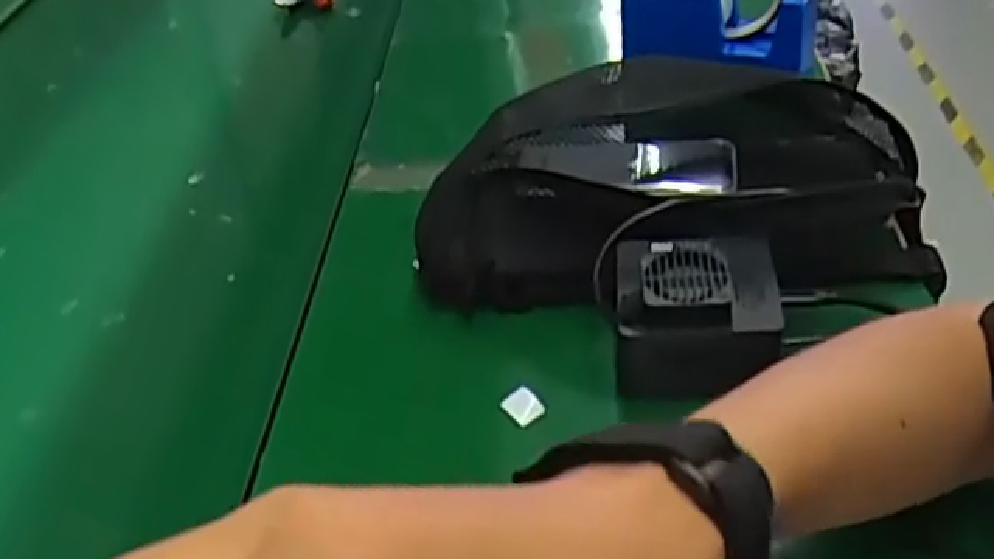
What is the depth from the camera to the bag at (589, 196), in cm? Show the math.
Edges: (418, 213), (925, 196)
True span parallel to the image plane ≈ 29.4 cm
Apparent span = √((925 - 418)² + (213 - 196)²) = 507 px
Focal length ≈ 950 px
Depth = focal length × true span / apparent span = 950 × 29.4 / 507 = 55.1 cm
